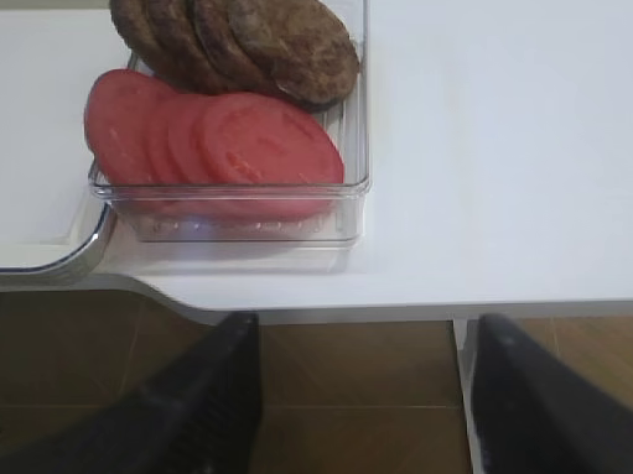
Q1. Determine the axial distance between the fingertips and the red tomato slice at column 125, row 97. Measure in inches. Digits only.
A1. 8.4

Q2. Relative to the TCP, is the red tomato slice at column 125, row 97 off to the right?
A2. no

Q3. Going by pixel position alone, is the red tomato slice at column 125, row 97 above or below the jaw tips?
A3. above

